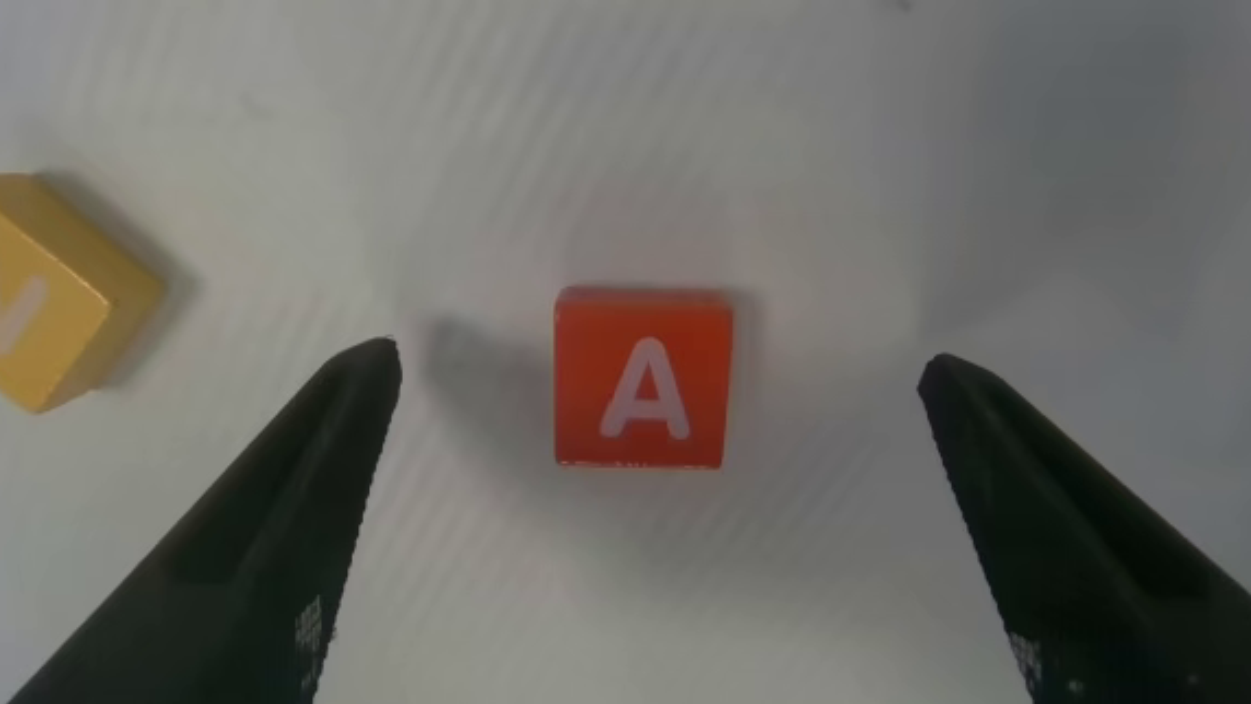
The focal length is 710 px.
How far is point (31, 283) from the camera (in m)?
0.117
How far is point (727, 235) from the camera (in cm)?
12.9
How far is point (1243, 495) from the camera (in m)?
0.144
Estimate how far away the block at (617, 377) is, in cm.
12.2
